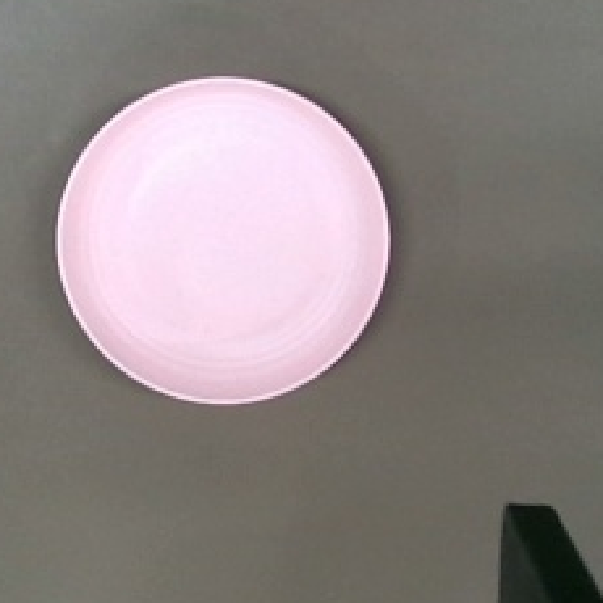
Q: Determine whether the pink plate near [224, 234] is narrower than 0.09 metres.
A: no
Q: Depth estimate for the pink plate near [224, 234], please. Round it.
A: 0.62 metres.
